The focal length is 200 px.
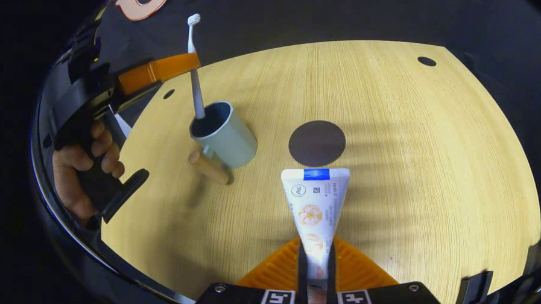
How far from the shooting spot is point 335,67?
387mm

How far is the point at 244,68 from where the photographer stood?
1.705ft

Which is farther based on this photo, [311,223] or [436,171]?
[436,171]

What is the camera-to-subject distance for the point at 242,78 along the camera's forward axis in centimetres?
47.8

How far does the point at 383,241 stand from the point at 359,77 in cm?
34.8

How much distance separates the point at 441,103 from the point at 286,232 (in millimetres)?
363

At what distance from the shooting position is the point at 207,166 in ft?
0.754

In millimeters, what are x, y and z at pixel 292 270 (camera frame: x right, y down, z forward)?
(9, 79, 93)

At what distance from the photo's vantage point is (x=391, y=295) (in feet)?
0.159

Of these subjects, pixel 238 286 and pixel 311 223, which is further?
pixel 311 223

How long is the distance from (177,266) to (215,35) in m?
0.709

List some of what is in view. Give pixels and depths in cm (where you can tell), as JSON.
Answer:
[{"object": "wooden desktop", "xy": [409, 177], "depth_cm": 19.9}, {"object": "coaster", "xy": [316, 142], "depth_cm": 27.6}, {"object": "toothpaste", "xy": [315, 201], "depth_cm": 11.4}, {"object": "cup", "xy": [225, 138], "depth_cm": 24.2}, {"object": "toothbrush", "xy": [195, 78]}]

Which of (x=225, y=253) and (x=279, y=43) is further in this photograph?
(x=279, y=43)

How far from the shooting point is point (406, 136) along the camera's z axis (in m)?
0.232

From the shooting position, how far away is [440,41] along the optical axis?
0.324 meters

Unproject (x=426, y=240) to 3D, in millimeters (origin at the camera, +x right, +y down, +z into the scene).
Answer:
(174, 119, 146)

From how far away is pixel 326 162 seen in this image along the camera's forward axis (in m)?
0.252

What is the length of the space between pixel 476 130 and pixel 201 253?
505mm
